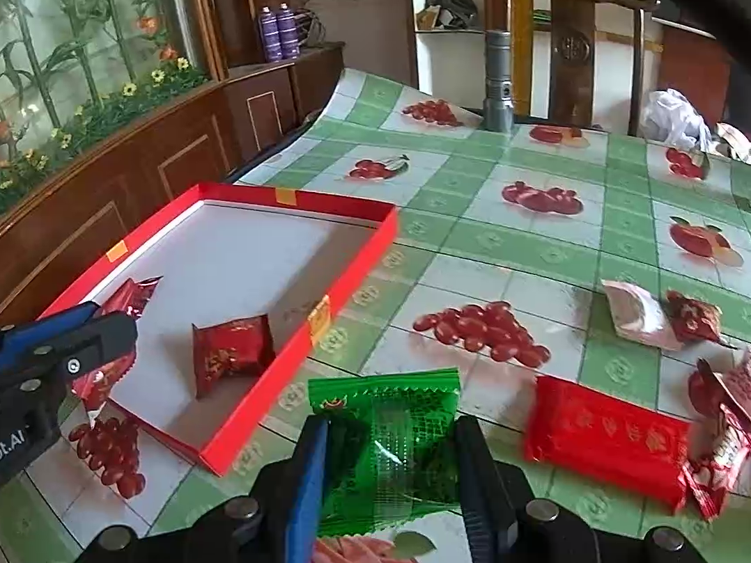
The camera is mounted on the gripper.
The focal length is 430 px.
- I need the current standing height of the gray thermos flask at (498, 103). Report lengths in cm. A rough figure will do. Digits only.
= 14
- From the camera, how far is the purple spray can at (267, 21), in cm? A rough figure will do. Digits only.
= 120
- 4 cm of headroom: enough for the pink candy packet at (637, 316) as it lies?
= Yes.
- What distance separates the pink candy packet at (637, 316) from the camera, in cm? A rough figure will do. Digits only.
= 26
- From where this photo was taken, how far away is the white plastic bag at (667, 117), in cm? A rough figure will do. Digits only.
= 110
